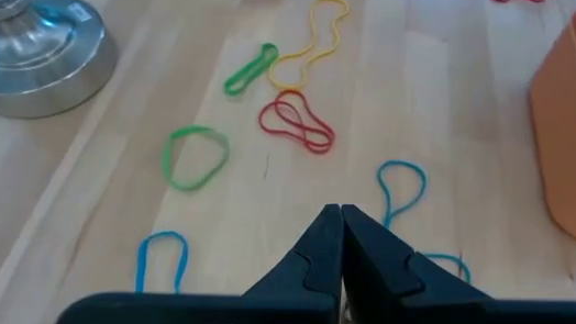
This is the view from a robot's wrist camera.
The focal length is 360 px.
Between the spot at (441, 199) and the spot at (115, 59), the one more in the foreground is the spot at (441, 199).
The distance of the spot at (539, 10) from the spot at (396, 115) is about 26.1 cm.
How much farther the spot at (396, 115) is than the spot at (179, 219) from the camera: 5.6 cm.
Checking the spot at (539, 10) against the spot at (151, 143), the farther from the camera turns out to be the spot at (539, 10).
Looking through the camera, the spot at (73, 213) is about 27.6 cm away.
